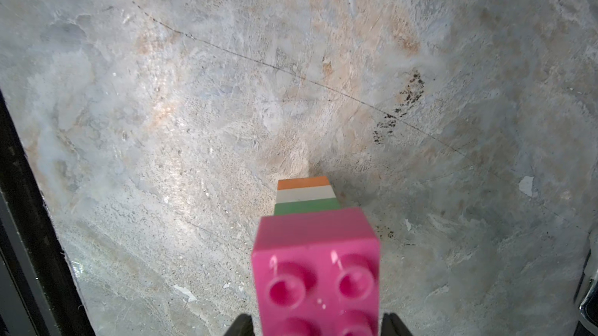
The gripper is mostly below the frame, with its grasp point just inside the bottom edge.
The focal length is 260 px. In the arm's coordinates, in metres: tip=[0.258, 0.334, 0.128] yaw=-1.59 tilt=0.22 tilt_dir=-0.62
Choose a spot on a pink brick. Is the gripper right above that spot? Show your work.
Pink brick: pixel (316, 254)
Where the gripper would land: (297, 202)
Gap right in the image ≈ -0.002 m
Gap up in the image ≈ 0.039 m (measured in the arm's xy plane; from this camera angle, the point appears below the landing spot)
Image right, in the arm's axes = (cos(yaw), sin(yaw)) = (cos(-1.59), sin(-1.59)) = (-0.019, -1.000)
Image up, in the arm's axes = (-sin(yaw), cos(yaw)) = (1.000, -0.019)
Move = gap right × image right + gap up × image up = -0.002 × (-0.019, -1.000) + 0.039 × (1.000, -0.019) = (0.039, 0.001) m
Goal = tip + move = (0.258, 0.334) + (0.039, 0.001) = (0.297, 0.335) m
Length of the move = √(0.039² + 0.001²) = 0.039 m
Lined up (within 0.02 m)? 0.039 ≥ 0.02, so no
